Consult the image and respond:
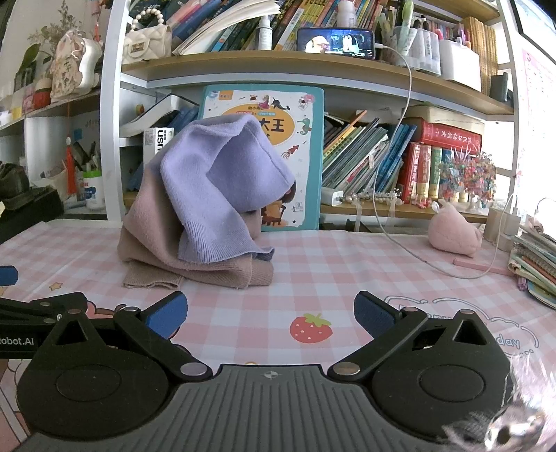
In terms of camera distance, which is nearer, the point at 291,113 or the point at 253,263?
the point at 253,263

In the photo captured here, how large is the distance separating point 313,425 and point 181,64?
0.556m

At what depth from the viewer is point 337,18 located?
1.295ft

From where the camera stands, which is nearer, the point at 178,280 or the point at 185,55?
the point at 178,280

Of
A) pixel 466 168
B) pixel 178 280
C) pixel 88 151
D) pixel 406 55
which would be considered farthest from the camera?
pixel 88 151

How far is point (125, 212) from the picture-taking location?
0.508 m

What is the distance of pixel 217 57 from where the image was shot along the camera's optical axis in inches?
15.68

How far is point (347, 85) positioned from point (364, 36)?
13.6 cm

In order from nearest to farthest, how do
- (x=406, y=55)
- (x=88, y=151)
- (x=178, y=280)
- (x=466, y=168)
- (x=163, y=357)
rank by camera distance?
(x=163, y=357)
(x=178, y=280)
(x=406, y=55)
(x=466, y=168)
(x=88, y=151)

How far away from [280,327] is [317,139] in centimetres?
34.5

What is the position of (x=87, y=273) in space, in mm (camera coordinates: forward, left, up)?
(282, 241, -56)

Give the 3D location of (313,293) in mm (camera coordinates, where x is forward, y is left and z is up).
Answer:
(276, -48, -68)

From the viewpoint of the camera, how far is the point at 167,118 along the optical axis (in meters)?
0.491

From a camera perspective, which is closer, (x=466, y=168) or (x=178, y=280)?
(x=178, y=280)

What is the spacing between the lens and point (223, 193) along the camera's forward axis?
0.380 m

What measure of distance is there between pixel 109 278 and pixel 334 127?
1.625 ft

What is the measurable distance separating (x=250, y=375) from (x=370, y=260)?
0.334 m

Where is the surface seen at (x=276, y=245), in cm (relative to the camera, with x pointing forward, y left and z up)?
(39.4, -1.2, -2.1)

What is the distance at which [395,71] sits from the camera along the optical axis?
38.3cm

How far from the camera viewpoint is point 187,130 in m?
0.282

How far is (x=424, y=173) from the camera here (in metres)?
0.518

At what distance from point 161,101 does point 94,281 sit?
0.377 meters

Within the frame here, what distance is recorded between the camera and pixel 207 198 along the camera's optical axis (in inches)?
11.91
